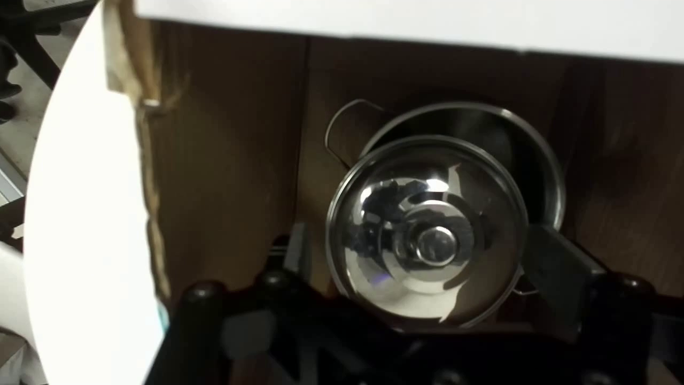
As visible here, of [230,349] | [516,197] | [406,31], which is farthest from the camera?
[516,197]

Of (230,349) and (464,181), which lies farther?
(464,181)

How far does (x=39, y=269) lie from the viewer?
1.128 feet

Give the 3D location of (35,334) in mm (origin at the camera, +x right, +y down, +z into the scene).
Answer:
(-294, 136, 376)

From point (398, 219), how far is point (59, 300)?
33.8 cm

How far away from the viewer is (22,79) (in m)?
1.12

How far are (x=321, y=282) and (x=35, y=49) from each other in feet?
3.39

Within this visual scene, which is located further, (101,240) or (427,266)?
(101,240)

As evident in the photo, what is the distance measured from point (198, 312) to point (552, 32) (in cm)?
9.6

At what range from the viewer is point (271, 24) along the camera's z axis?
8.2cm

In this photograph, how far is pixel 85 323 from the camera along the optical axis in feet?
1.17

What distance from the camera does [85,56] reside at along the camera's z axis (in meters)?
0.27

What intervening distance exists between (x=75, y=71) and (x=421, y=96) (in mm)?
236

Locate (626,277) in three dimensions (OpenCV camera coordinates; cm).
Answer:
(8.5, 2.5, 11.7)

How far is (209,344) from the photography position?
0.287 ft

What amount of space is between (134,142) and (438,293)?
232mm

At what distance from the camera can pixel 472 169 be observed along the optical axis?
7.15 inches

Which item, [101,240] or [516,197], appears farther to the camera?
[101,240]

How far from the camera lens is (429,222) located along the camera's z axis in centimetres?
18.1

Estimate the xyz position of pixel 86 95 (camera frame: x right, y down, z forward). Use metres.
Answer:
(-0.179, -0.068, 0.275)

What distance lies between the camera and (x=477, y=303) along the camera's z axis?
18.8cm

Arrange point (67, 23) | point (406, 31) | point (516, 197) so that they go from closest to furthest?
point (406, 31), point (516, 197), point (67, 23)

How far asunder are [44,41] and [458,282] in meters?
1.33
